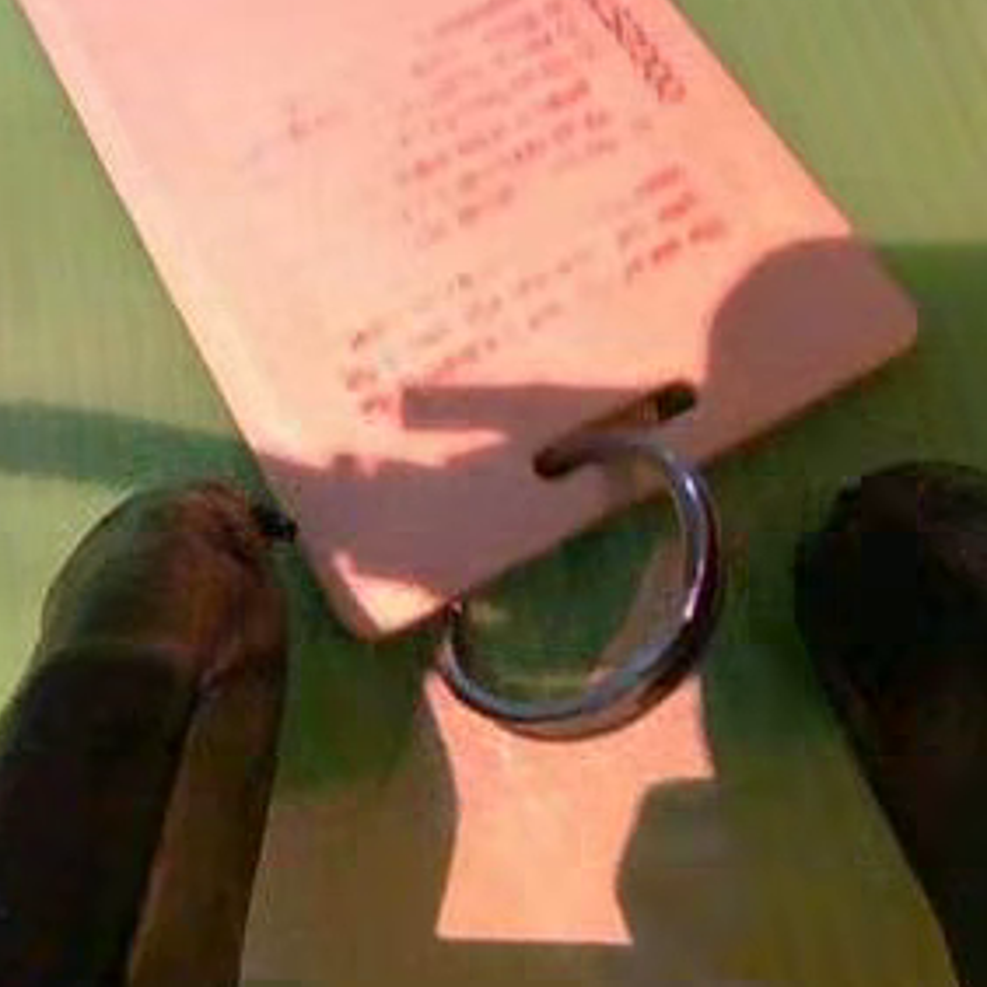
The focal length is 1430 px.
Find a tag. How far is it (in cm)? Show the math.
Position in the image: (456, 197)
Edge pixels: (180, 302), (687, 26)
Apparent size = √((687 - 180)² + (302 - 26)²) = 577 px
Physical size ≈ 4.9 cm
Distance from the camera = focal length · physical size / apparent size = 1430 · 4.9 / 577 = 12.1 cm
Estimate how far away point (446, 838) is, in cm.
10.3
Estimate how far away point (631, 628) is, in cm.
9.8
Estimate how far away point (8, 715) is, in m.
0.071
